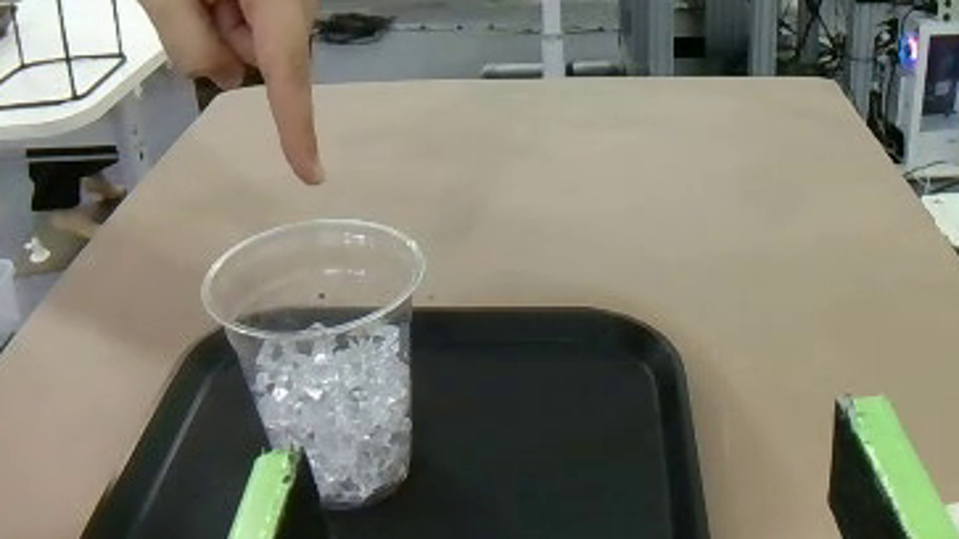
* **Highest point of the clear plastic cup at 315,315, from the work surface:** 0.11 metres.
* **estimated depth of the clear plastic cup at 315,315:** 0.41 metres.
